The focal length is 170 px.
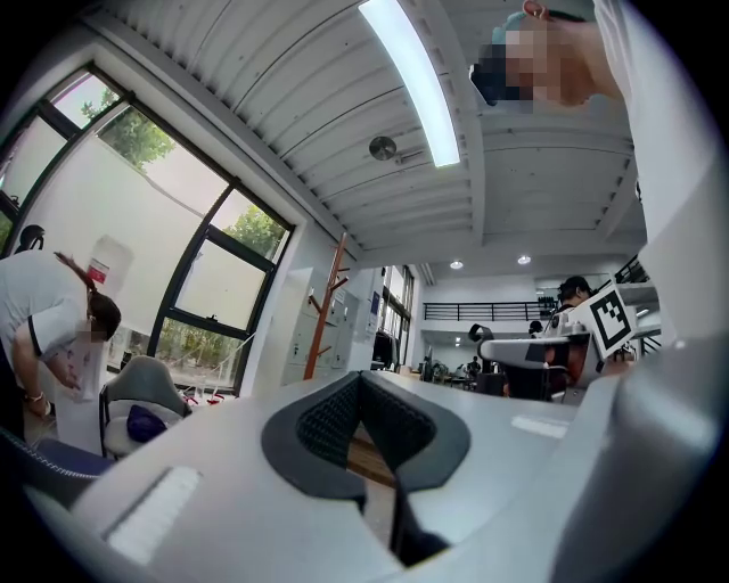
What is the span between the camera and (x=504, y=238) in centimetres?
191.6

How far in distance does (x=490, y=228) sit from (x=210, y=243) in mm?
3323

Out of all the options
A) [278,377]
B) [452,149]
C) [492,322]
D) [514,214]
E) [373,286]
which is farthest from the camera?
[492,322]

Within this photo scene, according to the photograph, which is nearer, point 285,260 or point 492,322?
point 285,260

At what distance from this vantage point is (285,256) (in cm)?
199.5

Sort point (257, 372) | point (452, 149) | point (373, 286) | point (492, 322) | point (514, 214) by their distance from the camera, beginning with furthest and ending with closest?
point (492, 322) → point (373, 286) → point (514, 214) → point (257, 372) → point (452, 149)

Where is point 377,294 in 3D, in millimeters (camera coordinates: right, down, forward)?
(343, 121, 3796)

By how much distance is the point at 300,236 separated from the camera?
2.025 metres

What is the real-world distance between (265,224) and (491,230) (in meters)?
2.996

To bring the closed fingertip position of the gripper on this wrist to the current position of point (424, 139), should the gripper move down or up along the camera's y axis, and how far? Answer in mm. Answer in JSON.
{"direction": "up", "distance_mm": 1392}

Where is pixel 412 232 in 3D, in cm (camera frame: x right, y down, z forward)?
(76.2, -84.5, 245.5)

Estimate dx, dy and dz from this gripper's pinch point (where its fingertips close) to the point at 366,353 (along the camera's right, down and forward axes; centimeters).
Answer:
(5.0, 86.9, 224.5)

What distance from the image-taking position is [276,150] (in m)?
1.474

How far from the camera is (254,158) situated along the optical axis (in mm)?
1361

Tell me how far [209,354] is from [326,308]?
164.6 centimetres

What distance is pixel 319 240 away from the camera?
7.532 ft

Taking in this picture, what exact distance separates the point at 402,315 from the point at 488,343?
585.4 centimetres

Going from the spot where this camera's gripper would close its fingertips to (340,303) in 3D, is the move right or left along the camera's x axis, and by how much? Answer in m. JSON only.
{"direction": "left", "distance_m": 0.257}

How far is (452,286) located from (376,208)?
18.711 feet

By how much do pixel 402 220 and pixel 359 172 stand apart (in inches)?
35.11

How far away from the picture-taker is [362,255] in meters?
3.118

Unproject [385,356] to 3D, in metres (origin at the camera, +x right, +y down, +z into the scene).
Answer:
(0.524, 1.527, 3.673)

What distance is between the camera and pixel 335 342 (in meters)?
1.834

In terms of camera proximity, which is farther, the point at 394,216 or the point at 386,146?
the point at 394,216

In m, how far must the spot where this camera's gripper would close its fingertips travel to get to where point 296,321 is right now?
1.445

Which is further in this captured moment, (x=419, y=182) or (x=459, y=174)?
(x=419, y=182)

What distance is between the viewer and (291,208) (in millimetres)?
1915
